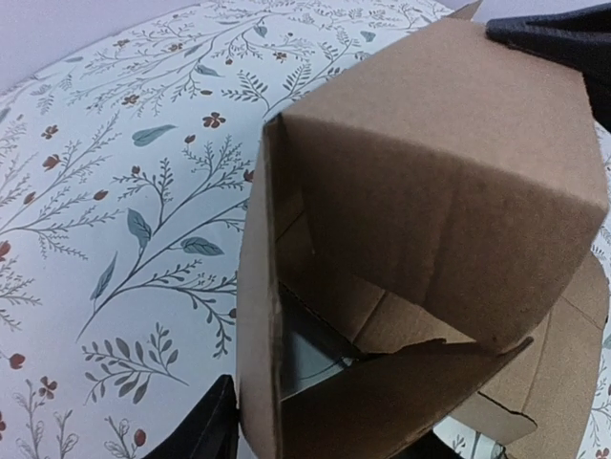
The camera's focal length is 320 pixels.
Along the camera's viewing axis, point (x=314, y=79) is 254 mm out.
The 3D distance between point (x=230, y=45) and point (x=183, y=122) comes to 122 mm.
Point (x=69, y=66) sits 255 mm from the camera.
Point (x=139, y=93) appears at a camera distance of 230 mm.
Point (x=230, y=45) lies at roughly 279 mm from the camera.
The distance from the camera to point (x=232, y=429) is 84 mm.
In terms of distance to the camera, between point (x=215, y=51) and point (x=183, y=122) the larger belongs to point (x=215, y=51).
